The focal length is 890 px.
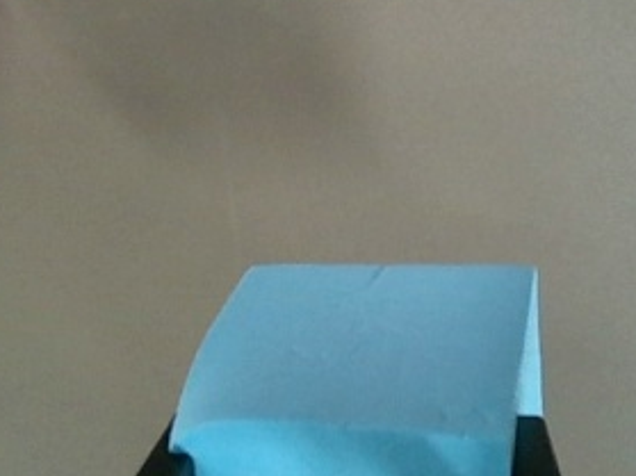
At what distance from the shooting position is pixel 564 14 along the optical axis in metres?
0.286

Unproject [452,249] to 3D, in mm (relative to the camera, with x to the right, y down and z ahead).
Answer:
(50, 4, 325)

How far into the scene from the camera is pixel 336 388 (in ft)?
0.472

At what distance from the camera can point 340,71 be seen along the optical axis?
0.305 metres

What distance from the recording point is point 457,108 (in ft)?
0.998

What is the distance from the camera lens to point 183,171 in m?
0.328

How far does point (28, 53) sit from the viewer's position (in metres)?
0.319

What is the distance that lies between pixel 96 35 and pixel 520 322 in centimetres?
21.1

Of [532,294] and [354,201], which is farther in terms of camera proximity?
[354,201]

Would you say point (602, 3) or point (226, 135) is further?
point (226, 135)

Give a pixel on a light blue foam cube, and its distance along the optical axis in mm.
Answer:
(363,379), 146 mm

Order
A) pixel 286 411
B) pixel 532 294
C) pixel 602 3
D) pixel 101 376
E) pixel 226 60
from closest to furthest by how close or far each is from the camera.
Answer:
pixel 286 411
pixel 532 294
pixel 602 3
pixel 226 60
pixel 101 376

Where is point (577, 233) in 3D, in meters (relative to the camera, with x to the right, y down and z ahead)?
(0.095, -0.002, 0.316)

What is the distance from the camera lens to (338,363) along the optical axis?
0.494 ft

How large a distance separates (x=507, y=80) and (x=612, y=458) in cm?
16.0

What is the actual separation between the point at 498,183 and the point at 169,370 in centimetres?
14.9

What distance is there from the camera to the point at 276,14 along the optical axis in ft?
0.987
